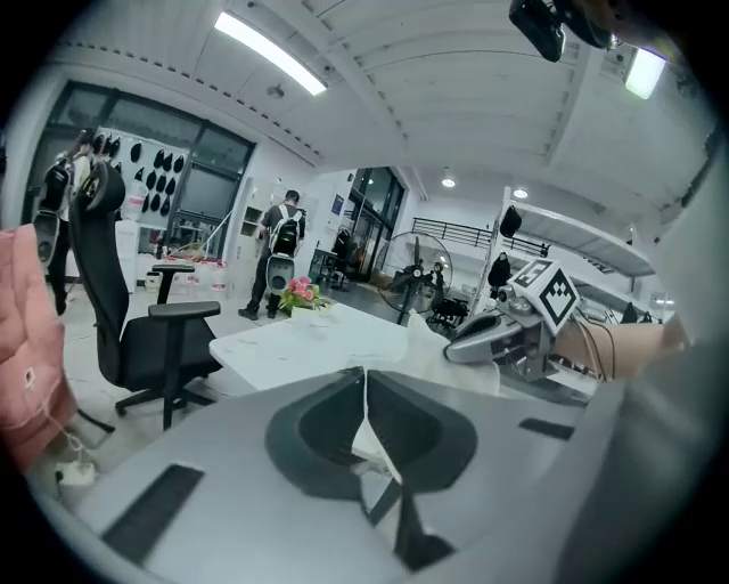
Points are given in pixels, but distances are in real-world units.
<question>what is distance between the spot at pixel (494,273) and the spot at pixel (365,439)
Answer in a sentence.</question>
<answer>In the real scene, the spot at pixel (494,273) and the spot at pixel (365,439) are separated by 1.40 m, point to point.</answer>
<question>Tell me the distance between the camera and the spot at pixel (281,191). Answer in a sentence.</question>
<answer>The spot at pixel (281,191) has a depth from the camera of 2.33 m.</answer>
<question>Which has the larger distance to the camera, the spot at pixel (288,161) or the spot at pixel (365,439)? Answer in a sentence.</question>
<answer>Of the spot at pixel (288,161) and the spot at pixel (365,439), the one sitting further away is the spot at pixel (288,161).</answer>
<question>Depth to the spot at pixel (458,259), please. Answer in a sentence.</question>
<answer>The scene depth at the spot at pixel (458,259) is 6.53 m.</answer>
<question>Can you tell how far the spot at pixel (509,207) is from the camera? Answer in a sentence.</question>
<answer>The spot at pixel (509,207) appears at a camera distance of 1.07 m.</answer>
